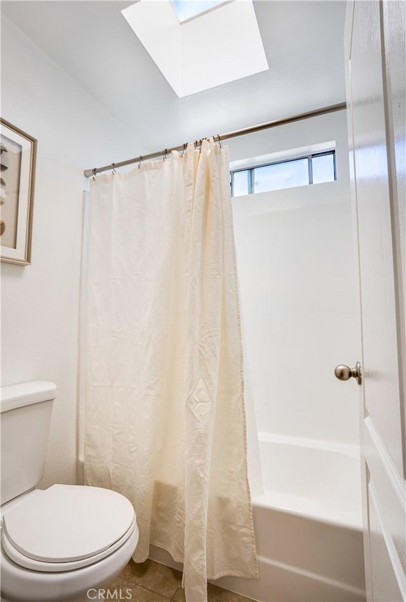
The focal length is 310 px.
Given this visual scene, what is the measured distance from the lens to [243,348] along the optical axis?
1.47m

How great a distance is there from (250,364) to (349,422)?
70cm

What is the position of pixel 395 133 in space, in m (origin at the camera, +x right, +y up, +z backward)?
(0.27, 0.23, -0.43)

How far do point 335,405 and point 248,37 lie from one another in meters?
2.08

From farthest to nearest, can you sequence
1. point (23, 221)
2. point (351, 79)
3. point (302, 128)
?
point (302, 128), point (23, 221), point (351, 79)

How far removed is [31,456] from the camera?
127 centimetres

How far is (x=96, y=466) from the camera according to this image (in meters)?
1.61

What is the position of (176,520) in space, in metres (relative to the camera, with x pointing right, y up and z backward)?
(-0.12, -0.98, -1.39)

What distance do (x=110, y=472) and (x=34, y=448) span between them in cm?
45

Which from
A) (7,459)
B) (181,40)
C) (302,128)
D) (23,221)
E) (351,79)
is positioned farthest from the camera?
(302,128)

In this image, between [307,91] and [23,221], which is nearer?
[23,221]

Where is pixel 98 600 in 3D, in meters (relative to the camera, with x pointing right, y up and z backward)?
(-0.35, -1.02, -1.06)

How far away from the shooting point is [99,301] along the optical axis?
171 cm

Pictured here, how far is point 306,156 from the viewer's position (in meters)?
2.20

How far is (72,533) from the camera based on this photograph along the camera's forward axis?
3.33 ft

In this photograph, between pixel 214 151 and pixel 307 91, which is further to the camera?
pixel 307 91

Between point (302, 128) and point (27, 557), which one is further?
point (302, 128)

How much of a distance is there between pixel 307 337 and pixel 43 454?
5.26ft

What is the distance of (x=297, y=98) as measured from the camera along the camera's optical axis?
1881 millimetres

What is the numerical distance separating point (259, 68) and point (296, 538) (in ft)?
7.19

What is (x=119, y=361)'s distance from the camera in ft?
5.34

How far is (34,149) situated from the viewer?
1473 millimetres

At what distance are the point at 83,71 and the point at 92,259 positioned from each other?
1.01 m
